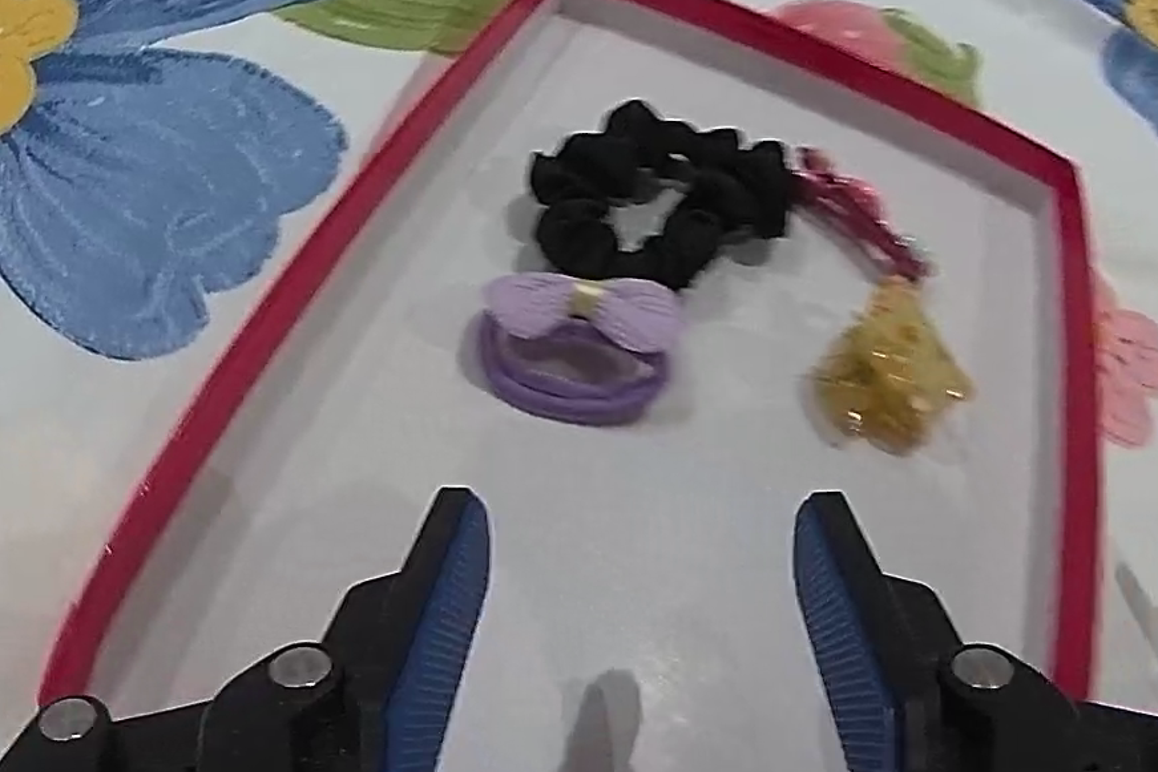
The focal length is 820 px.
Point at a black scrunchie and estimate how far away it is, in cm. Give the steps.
Position in the image: (741, 189)
Edges: (529, 180), (788, 210)
Size in the image = sqrt((788 - 529)**2 + (210 - 180)**2) = 261 px
Physical size ~ 7.7 cm
Depth = focal length * physical size / size in the image = 820 * 7.7 / 261 = 24.2 cm
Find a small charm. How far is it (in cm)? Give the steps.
Position in the image: (888, 374)
Edges: (836, 425), (933, 331)
Size in the image = sqrt((933 - 836)**2 + (425 - 331)**2) = 135 px
Physical size ~ 3.7 cm
Depth = focal length * physical size / size in the image = 820 * 3.7 / 135 = 22.5 cm
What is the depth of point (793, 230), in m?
0.258
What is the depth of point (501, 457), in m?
0.191
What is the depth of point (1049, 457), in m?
0.224
